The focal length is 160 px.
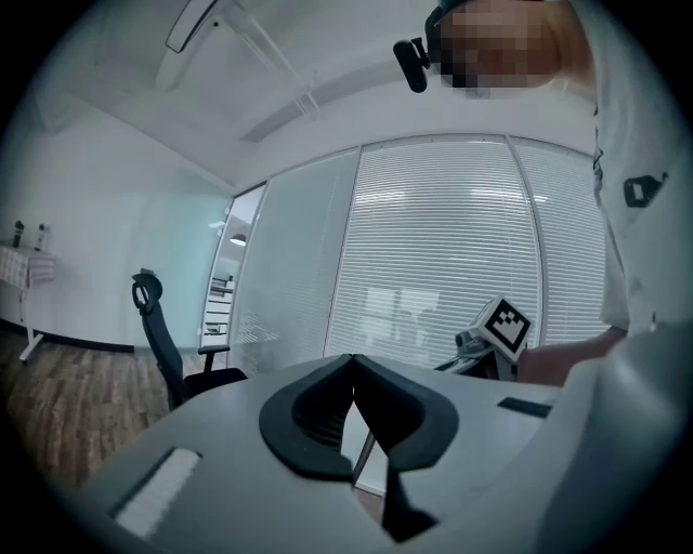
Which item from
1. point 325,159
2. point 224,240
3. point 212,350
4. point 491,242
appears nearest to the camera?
point 491,242

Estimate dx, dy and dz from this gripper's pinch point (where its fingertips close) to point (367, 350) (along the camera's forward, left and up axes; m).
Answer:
(0.701, -0.100, -0.345)

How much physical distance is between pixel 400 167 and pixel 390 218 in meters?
0.412

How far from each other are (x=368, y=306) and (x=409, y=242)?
1.346 feet

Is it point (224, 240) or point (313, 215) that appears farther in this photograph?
point (224, 240)

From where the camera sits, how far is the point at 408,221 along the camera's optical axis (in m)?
0.865

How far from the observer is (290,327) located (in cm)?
106.3

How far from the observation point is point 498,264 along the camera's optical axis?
619 mm

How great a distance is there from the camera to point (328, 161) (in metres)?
1.283

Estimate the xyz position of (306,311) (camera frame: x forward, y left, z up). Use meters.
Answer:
(1.031, 0.260, -0.238)

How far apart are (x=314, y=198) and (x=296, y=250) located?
0.453 metres

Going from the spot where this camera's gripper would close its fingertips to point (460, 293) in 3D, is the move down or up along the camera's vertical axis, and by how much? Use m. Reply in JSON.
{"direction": "down", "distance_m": 0.037}

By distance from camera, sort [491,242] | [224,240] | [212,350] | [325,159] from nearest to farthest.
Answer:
[491,242], [212,350], [325,159], [224,240]

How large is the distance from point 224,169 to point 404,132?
2637 mm

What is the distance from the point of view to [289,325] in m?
1.072

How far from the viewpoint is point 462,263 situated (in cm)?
69.9

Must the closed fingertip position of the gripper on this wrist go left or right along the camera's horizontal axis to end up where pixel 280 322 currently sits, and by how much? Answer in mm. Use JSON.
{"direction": "left", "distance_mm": 487}

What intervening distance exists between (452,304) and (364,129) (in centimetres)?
156.9

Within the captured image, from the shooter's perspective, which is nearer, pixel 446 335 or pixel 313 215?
pixel 446 335

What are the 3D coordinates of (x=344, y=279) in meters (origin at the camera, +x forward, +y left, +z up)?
(0.961, 0.013, -0.031)

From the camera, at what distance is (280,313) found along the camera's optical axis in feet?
3.706

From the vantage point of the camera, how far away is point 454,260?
0.720 metres

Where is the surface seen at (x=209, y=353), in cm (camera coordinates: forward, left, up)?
(93.6, 102.6, -59.0)

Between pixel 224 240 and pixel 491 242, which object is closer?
pixel 491 242

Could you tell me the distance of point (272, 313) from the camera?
1170 mm

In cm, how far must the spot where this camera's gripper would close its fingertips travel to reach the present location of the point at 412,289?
74.6

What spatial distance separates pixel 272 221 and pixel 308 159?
2.297 feet
